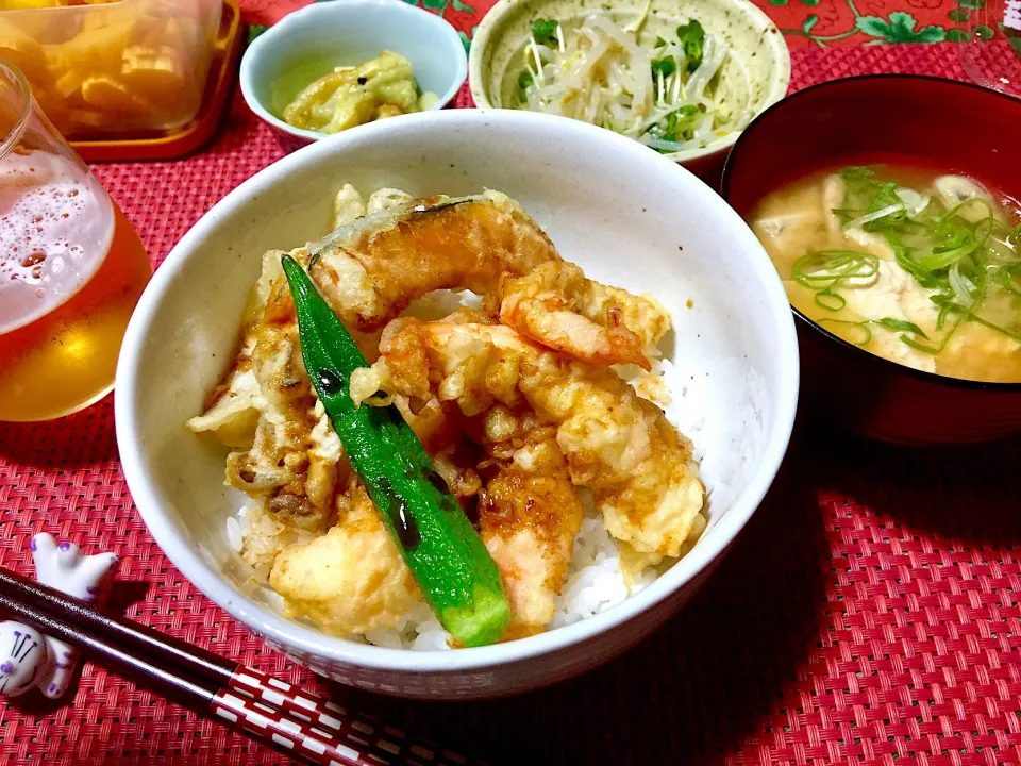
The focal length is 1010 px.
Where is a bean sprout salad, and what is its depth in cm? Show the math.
Location: (629, 81)
Edge pixels: (524, 57), (750, 109)
Apparent span = √((750 − 524)² + (109 − 57)²) = 232 px
Real span ≈ 8.0 cm
Depth = focal length × real span ÷ apparent span = 1010 × 8.0 ÷ 232 = 34.8 cm
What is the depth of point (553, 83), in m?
0.345
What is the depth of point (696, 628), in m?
0.237
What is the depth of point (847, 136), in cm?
29.9
